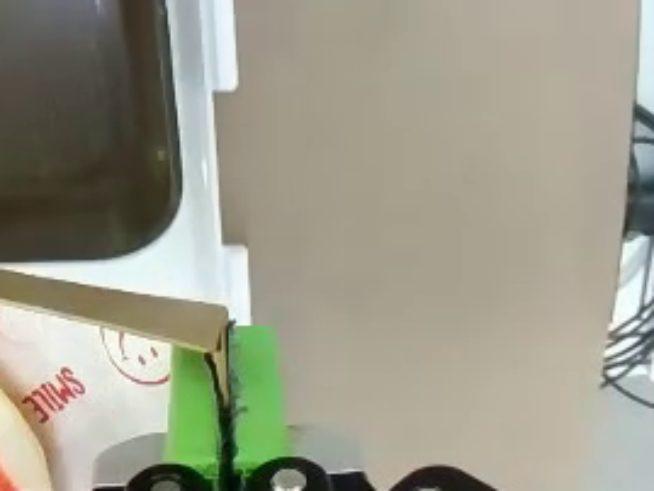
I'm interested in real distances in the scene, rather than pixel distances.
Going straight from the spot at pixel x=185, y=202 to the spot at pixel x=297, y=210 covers 6.9 centimetres.
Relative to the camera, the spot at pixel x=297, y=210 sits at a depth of 54.8 centimetres.
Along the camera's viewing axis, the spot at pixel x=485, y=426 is 62.5 centimetres out.
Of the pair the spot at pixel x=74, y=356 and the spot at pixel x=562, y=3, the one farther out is the spot at pixel x=562, y=3.
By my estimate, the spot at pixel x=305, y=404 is 60.9 centimetres from the camera.
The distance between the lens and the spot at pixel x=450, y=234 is 56.2 centimetres.
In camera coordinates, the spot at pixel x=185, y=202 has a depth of 53.7 centimetres.
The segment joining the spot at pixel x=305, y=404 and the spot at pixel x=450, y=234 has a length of 15.6 centimetres.
